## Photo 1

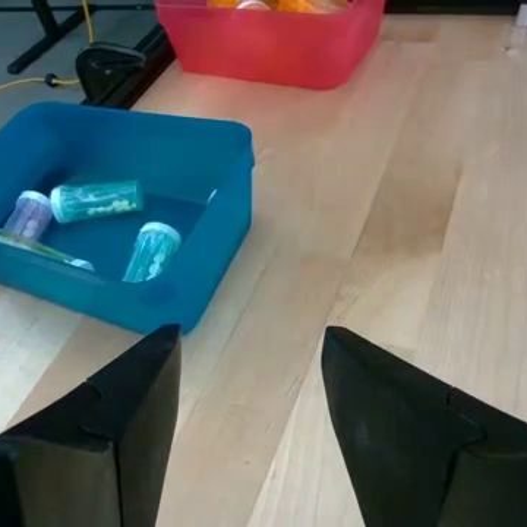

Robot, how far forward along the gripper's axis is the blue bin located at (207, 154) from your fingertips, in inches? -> ~8.7 inches
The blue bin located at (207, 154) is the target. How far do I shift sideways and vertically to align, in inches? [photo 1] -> 0.5 inches left, then 0.8 inches up
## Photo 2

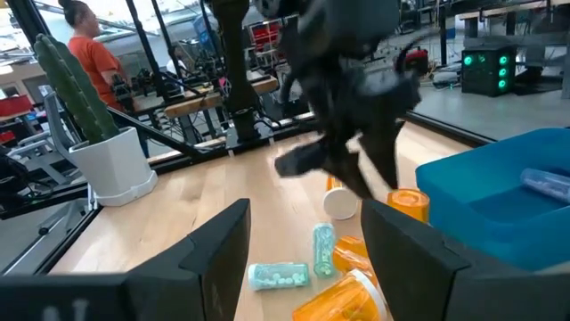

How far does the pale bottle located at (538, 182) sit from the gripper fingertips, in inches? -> ~14.8 inches
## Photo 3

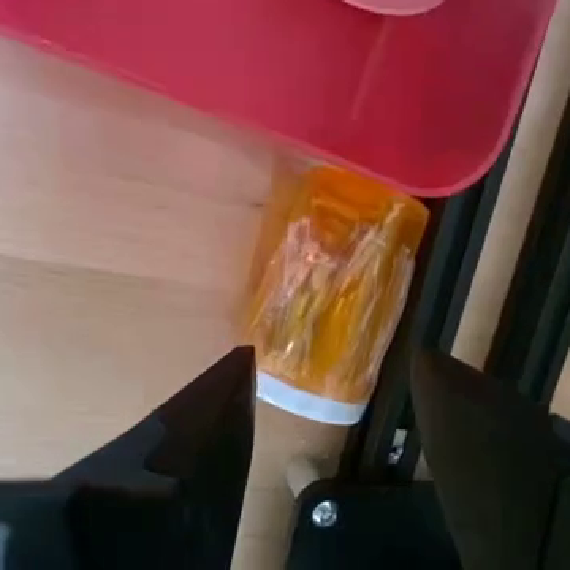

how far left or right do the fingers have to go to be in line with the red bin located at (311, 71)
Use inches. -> 0.2 inches left
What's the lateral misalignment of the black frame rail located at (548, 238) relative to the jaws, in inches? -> 3.4 inches right
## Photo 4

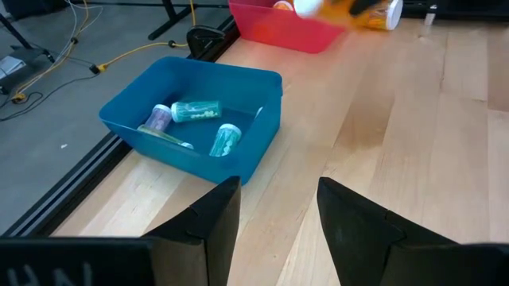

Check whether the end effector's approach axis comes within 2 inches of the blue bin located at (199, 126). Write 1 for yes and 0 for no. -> 0
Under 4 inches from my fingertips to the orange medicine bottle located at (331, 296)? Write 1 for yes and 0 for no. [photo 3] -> 1
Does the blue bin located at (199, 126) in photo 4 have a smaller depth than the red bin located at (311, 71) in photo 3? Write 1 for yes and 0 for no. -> 0
